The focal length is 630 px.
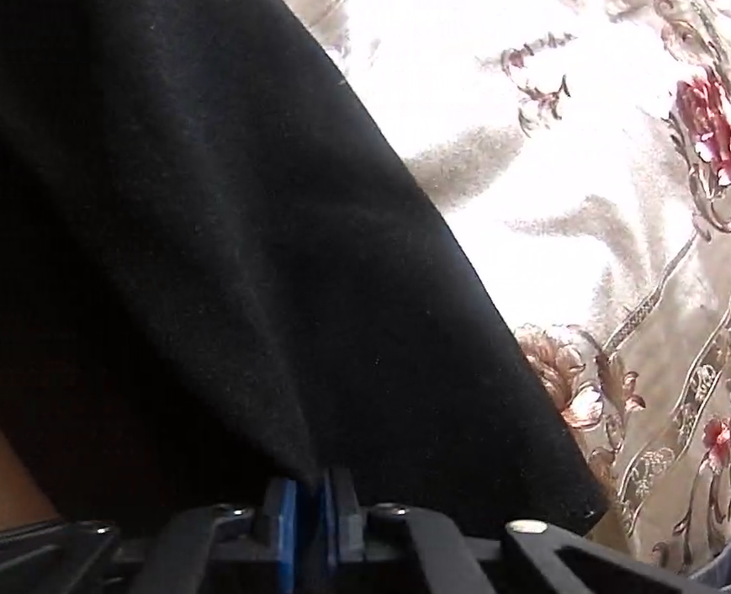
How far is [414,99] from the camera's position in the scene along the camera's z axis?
262 millimetres

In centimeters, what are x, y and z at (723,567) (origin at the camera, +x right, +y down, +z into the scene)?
(17.7, 12.6, 24.6)

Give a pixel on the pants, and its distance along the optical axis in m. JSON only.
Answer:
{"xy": [118, 145], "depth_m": 0.137}

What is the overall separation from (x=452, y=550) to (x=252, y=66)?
0.449ft

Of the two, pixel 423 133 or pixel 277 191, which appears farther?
pixel 423 133

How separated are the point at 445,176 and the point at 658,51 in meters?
0.249

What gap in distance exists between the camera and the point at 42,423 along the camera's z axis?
13.9cm

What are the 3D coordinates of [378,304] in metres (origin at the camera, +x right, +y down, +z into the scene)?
(0.003, 0.002, 0.154)

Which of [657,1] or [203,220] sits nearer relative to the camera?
[203,220]

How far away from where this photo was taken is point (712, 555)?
0.821 ft

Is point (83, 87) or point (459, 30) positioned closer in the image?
point (83, 87)

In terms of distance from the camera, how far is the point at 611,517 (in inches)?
8.89

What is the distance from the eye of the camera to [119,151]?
137 millimetres

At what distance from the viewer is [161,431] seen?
14.1 cm

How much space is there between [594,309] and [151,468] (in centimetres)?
20.0

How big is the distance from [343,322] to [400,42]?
17.1 cm

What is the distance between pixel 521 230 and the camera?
26.9 centimetres

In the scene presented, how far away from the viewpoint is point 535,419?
0.158 m
